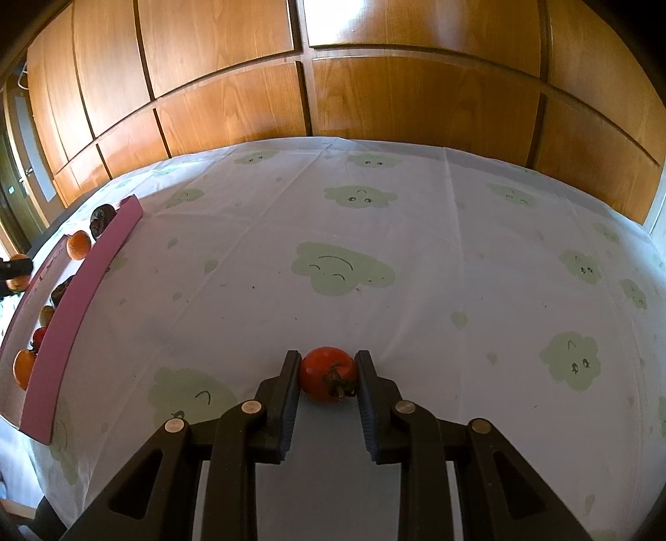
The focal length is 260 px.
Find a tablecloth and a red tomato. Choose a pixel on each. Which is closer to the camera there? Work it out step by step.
Tablecloth: pixel (416, 249), depth ≈ 17.5 cm
Red tomato: pixel (327, 373), depth ≈ 10.4 cm
Comparison: 10.4 < 17.5
Closer to the camera: red tomato
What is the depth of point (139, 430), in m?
0.095
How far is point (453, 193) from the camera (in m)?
0.226
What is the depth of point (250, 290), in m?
0.159
